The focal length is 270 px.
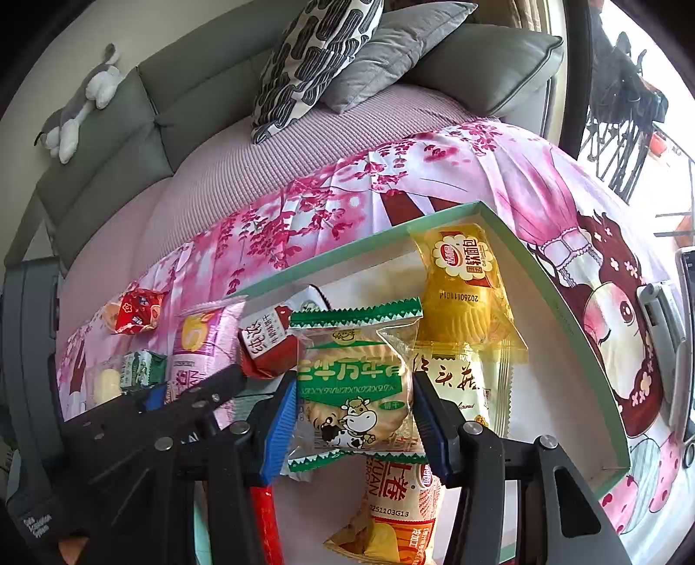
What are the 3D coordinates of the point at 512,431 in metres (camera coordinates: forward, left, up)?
(0.130, -0.098, -0.077)

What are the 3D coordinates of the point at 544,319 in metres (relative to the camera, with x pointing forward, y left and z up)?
(0.151, -0.133, -0.009)

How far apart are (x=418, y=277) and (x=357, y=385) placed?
125 mm

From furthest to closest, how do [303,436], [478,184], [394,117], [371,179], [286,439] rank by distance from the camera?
1. [394,117]
2. [371,179]
3. [478,184]
4. [303,436]
5. [286,439]

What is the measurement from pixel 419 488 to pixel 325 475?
7.4cm

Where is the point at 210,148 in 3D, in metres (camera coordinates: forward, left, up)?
(0.542, 0.376, 0.417)

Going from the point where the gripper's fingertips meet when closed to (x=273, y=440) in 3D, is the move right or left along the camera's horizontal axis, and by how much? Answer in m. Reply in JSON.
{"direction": "left", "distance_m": 0.026}

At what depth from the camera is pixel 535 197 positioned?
214 millimetres

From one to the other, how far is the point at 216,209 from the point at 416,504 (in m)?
0.431

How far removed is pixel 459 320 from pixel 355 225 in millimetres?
156

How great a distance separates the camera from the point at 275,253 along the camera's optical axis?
259 mm

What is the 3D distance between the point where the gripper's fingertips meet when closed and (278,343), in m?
0.071

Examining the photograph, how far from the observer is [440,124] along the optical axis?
34.6cm

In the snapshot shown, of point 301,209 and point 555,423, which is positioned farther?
point 301,209

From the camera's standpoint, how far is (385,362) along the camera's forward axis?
10.3 cm

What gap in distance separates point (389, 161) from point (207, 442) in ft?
1.085

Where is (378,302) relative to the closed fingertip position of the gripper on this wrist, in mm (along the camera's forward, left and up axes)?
(72, -19, 40)

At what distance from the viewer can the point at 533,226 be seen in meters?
0.200

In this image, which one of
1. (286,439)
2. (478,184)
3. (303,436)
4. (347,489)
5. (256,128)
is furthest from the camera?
(256,128)

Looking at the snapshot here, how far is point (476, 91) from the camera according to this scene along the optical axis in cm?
32.0

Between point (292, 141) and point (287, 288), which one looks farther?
point (292, 141)

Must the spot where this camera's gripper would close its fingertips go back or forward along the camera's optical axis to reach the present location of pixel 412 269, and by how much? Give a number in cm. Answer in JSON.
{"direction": "forward", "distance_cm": 7.9}

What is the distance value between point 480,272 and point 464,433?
93 millimetres

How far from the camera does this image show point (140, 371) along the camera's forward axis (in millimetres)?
203

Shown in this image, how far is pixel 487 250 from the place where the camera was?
14.6 cm

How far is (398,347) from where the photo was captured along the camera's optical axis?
10.7 cm

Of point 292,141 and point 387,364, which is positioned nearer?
point 387,364
